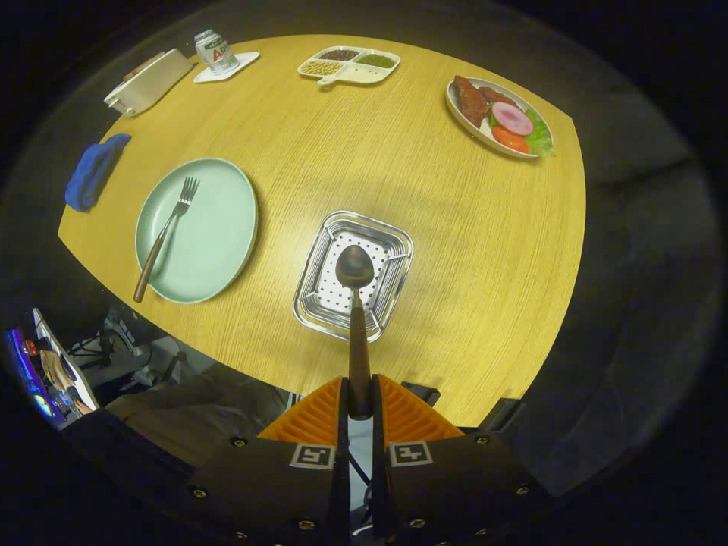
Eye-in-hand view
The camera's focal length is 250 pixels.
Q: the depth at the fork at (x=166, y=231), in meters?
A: 0.259 m
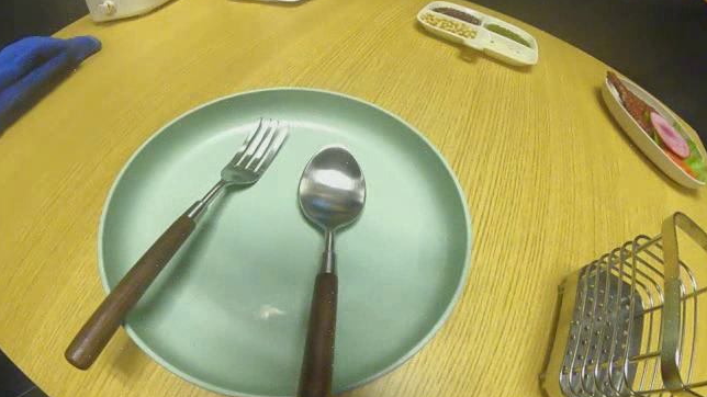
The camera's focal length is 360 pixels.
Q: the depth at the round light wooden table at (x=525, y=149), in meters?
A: 0.284 m
